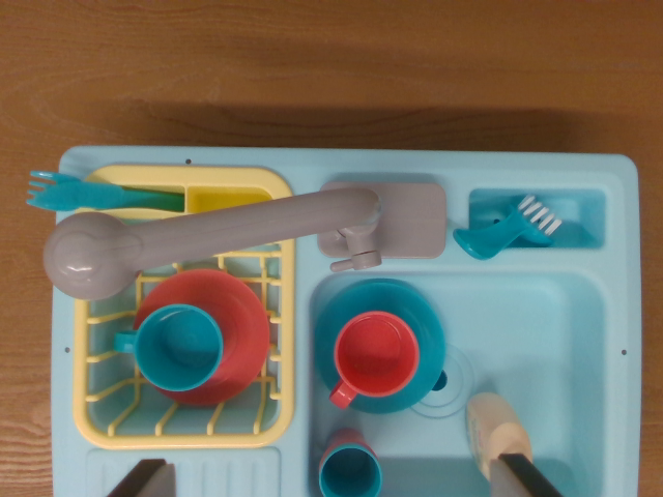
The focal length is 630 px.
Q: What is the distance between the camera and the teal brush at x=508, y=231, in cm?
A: ~42.9 cm
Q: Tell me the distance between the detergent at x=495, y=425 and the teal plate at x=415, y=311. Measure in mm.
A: ~99 mm
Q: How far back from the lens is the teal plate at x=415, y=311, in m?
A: ~0.472 m
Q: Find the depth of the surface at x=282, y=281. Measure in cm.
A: ~41.2 cm
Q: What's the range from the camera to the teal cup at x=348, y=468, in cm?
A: ~46.5 cm
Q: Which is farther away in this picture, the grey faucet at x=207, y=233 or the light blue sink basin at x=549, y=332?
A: the light blue sink basin
